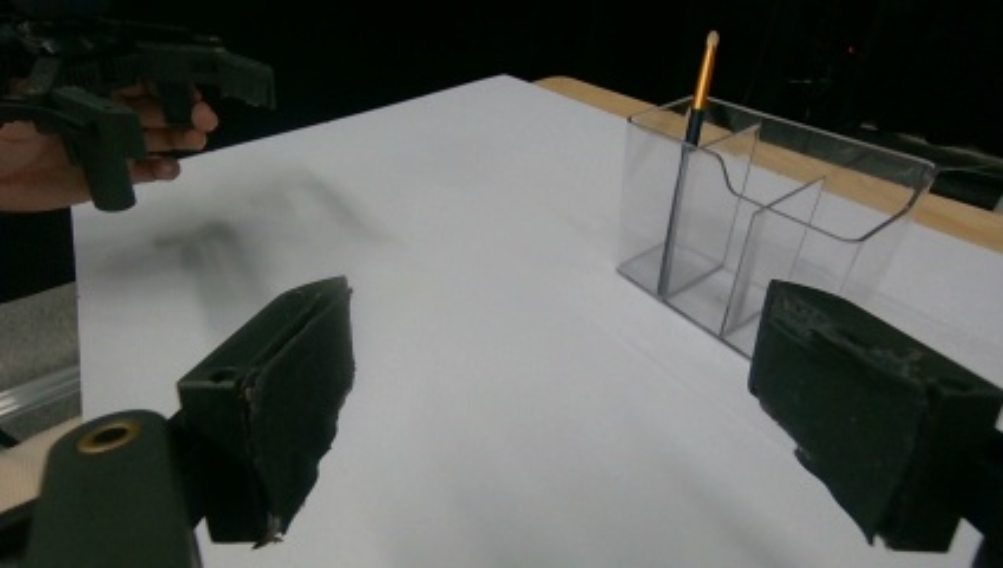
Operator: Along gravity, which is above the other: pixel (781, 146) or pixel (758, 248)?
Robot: Pixel (781, 146) is higher.
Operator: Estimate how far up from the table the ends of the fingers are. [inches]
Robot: I'd estimate 5.1 inches.
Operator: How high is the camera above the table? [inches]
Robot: The camera is at 8.1 inches.
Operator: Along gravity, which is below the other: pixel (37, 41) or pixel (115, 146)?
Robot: Pixel (115, 146) is lower.
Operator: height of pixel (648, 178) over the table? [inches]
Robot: Its height is 2.9 inches.
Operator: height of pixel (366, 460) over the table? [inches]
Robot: Its height is 0.0 inches.
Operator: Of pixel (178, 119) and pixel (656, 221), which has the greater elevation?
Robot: It's pixel (178, 119).
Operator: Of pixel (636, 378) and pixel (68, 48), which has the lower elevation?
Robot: It's pixel (636, 378).
